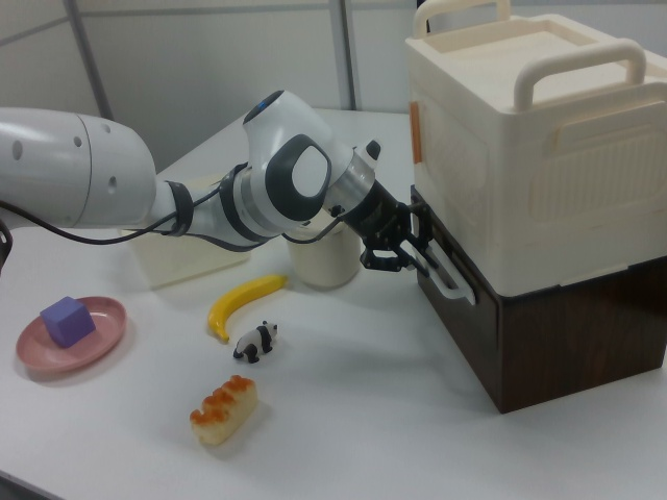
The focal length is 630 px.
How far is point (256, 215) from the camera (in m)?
0.758
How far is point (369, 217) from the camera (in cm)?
86.2
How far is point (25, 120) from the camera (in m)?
0.544
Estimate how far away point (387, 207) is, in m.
0.869
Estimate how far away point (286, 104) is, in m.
0.780
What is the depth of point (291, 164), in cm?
74.0
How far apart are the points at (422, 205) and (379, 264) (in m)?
0.105
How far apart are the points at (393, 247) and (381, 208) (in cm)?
7.3
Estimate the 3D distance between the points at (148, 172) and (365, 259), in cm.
39.4
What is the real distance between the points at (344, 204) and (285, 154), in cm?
12.8
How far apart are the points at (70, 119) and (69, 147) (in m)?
0.036
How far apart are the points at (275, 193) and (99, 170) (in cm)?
21.8
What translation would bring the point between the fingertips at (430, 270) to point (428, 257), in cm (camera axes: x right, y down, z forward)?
-0.7, -1.9, -2.2
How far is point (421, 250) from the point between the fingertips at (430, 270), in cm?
4.8
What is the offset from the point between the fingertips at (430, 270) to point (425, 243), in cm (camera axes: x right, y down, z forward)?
-1.2, -4.1, -2.9
